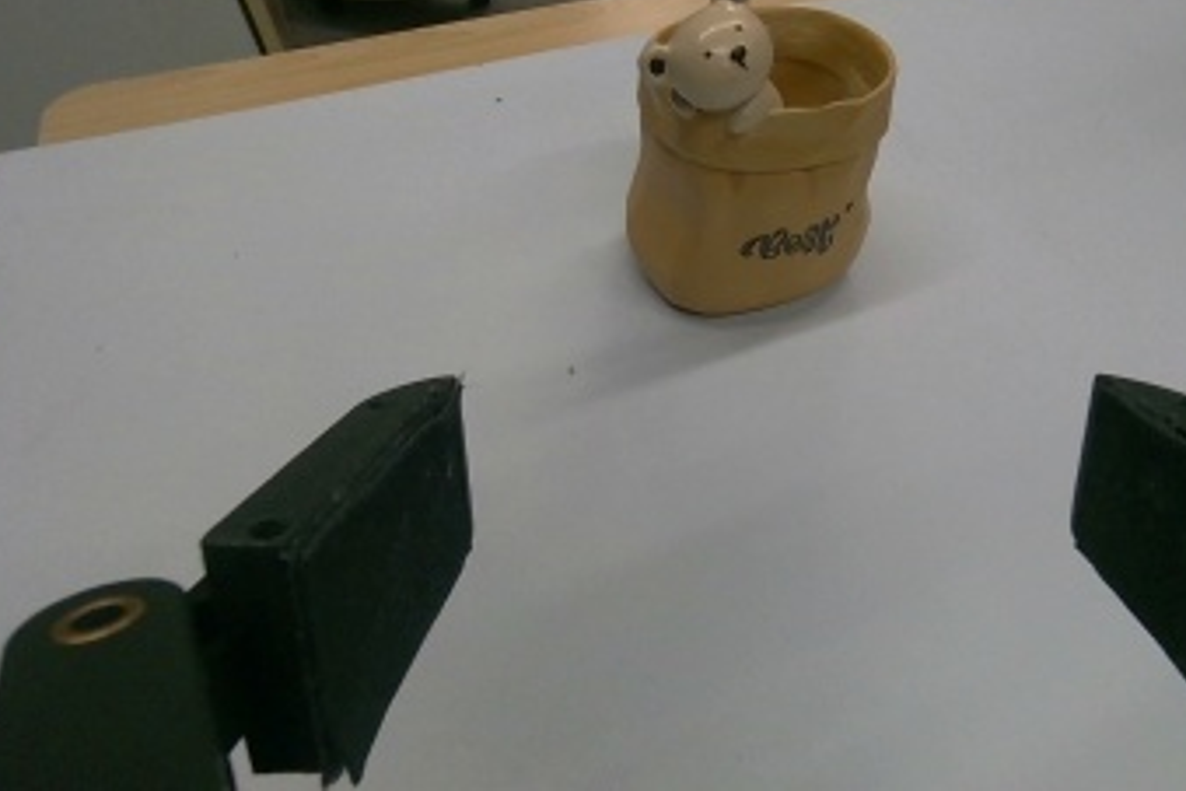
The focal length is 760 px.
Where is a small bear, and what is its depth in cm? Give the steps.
Pixel: (704, 64)
Edge pixels: (687, 23), (769, 114)
Size in pixels = sqrt((769 - 687)**2 + (114 - 23)**2) = 122 px
Real size ~ 3.2 cm
Distance = focal length * real size / size in pixels = 760 * 3.2 / 122 = 19.9 cm
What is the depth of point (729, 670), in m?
0.18
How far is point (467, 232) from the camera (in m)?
0.29
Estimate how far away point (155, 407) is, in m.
0.23
